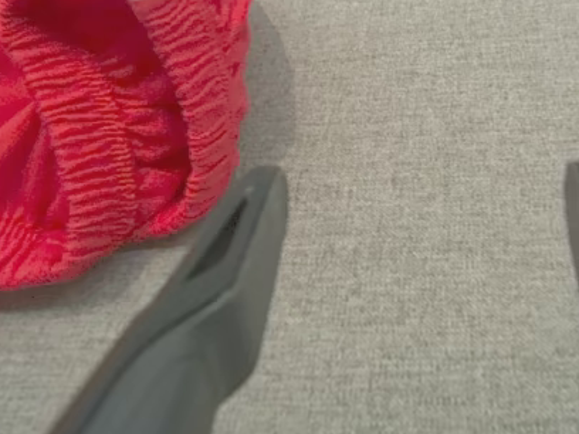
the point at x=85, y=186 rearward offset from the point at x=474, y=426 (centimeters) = 3
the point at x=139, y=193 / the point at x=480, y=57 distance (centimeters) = 12
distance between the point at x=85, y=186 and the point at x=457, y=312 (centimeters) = 9
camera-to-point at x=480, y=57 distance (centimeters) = 23
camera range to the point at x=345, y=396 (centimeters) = 16
